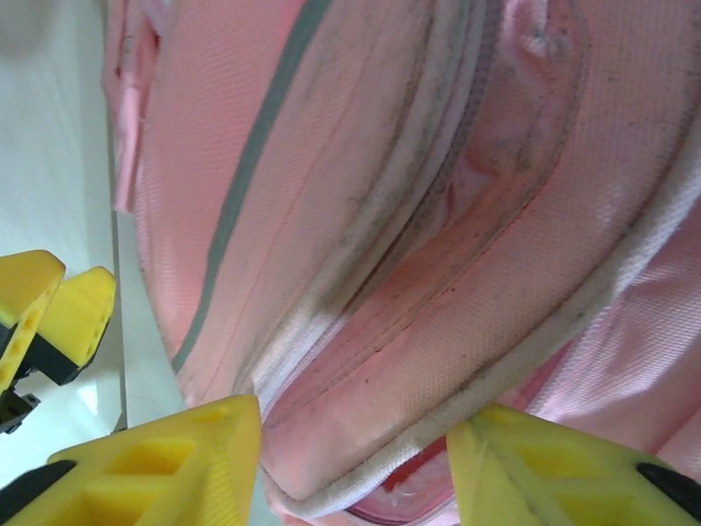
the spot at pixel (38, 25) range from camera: 0.486 m
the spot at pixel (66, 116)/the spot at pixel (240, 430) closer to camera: the spot at pixel (240, 430)
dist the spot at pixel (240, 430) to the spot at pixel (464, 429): 0.042 m
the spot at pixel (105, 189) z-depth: 0.555 m
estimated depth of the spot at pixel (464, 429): 0.081 m
